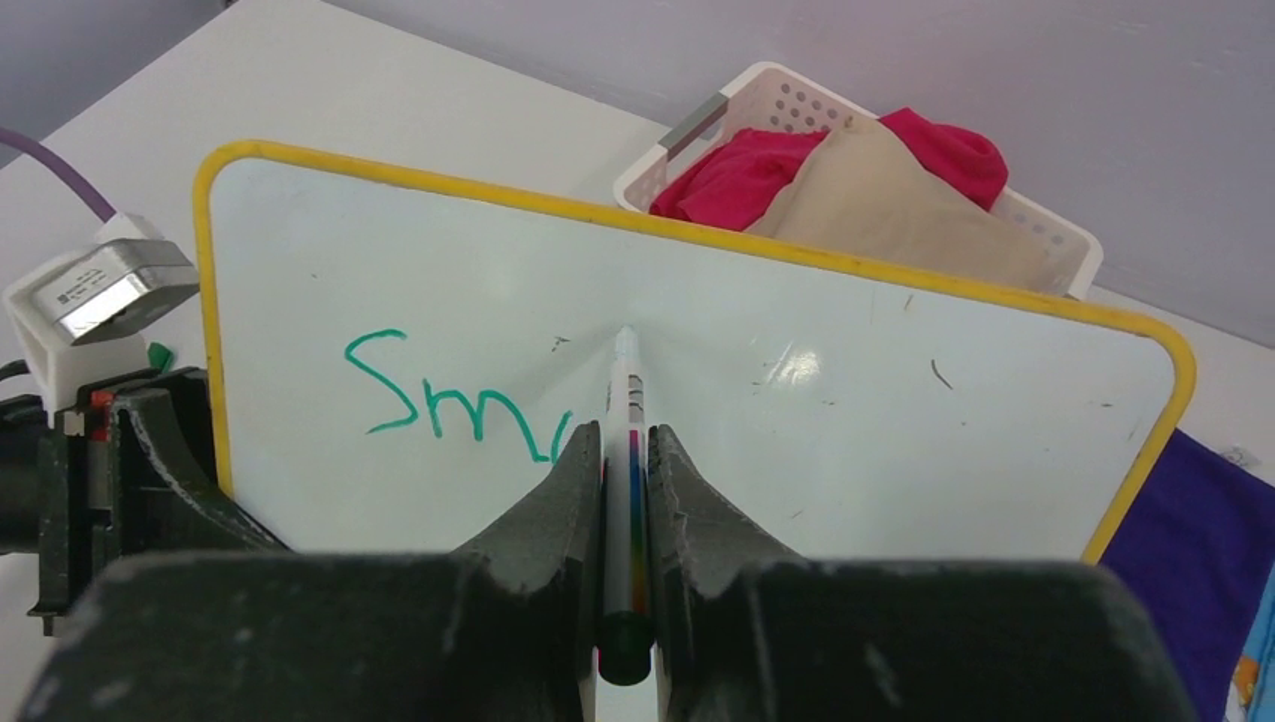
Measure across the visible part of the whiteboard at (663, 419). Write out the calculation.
Actual size ≈ 34.3 cm
Opposite edges: (207, 330), (1125, 509)
Apparent size = sqrt((1125 - 207)^2 + (509 - 330)^2) = 935 px
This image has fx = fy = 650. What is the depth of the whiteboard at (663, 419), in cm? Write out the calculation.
Depth = focal length * actual size / apparent size = 650 * 34.3 / 935 = 23.8 cm
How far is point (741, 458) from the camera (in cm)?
24.6
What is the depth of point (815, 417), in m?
0.237
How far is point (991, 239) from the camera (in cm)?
43.9
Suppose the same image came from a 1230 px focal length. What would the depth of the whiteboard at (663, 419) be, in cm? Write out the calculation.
Depth = focal length * actual size / apparent size = 1230 * 34.3 / 935 = 45.1 cm
